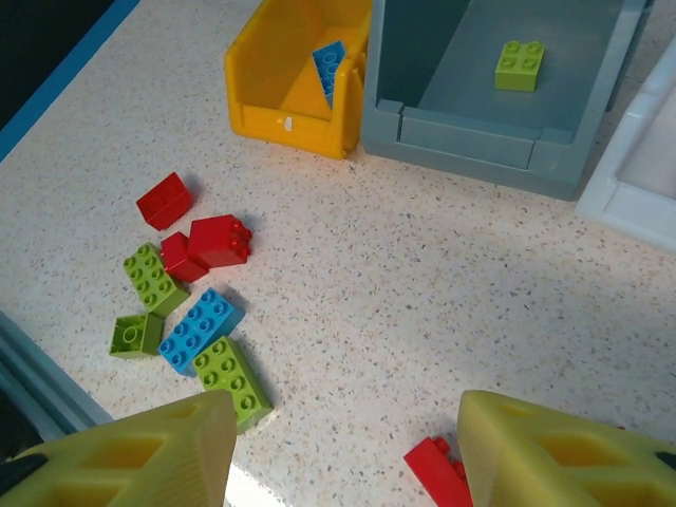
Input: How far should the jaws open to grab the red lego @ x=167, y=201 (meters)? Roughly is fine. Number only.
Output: 0.05
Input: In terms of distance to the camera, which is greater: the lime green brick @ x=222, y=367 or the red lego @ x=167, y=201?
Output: red lego
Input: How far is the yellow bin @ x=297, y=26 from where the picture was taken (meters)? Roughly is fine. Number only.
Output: 0.40
